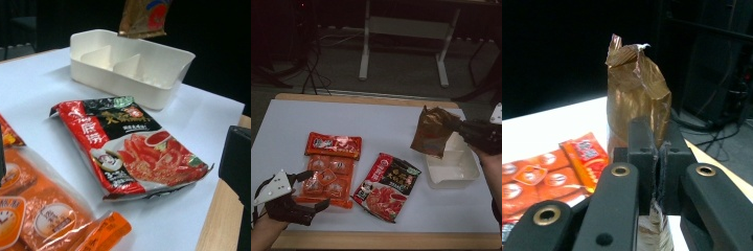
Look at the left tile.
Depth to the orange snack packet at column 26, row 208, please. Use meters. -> ~0.190 m
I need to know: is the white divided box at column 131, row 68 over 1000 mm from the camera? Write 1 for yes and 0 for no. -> 0
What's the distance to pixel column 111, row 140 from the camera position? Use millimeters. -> ~297 mm
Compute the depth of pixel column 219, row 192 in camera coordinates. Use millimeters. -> ~323 mm
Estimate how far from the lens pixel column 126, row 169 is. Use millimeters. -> ~258 mm
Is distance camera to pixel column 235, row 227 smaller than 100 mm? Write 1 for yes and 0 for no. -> 0
